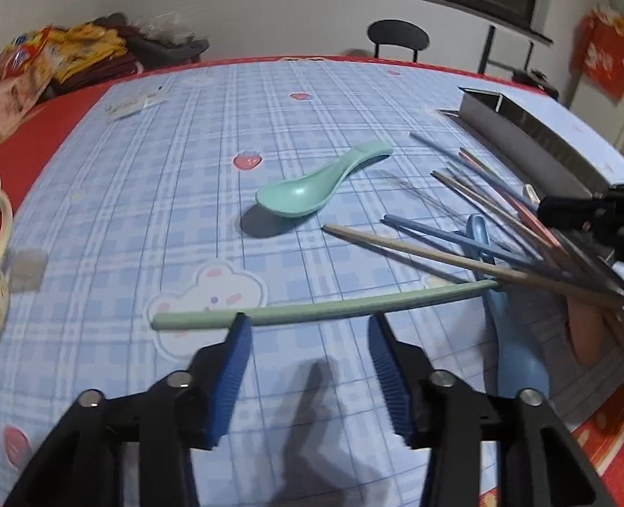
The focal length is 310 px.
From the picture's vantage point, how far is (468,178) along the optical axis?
0.26 metres

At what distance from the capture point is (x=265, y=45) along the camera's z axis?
103.3 cm

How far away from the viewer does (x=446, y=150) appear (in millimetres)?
288

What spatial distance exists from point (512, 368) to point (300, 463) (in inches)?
4.43

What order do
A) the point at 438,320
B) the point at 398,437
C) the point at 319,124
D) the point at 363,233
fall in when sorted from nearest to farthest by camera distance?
the point at 398,437
the point at 438,320
the point at 363,233
the point at 319,124

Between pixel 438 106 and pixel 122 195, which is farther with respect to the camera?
pixel 438 106

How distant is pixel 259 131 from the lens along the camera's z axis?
0.28 metres

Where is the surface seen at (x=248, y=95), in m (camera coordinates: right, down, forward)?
(-0.080, -0.198, 0.350)

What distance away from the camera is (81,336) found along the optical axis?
0.14m

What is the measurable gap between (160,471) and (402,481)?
11.0 cm

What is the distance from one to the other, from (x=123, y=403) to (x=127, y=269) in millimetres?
129

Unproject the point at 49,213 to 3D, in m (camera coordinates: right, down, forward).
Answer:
(-0.231, -0.033, 0.199)

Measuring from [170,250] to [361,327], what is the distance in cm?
12.5

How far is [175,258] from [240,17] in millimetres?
1186

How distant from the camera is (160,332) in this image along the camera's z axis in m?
0.15

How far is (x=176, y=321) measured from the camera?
0.15m

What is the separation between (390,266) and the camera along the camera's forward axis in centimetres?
18.6

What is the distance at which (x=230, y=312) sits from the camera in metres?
0.16

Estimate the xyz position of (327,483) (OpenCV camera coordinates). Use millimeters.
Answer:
(7, 99, 106)

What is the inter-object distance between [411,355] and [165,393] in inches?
2.72

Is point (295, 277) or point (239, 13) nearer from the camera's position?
point (295, 277)

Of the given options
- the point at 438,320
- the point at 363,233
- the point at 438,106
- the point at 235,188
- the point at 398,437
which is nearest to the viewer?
the point at 398,437

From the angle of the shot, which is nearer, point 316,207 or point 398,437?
point 398,437
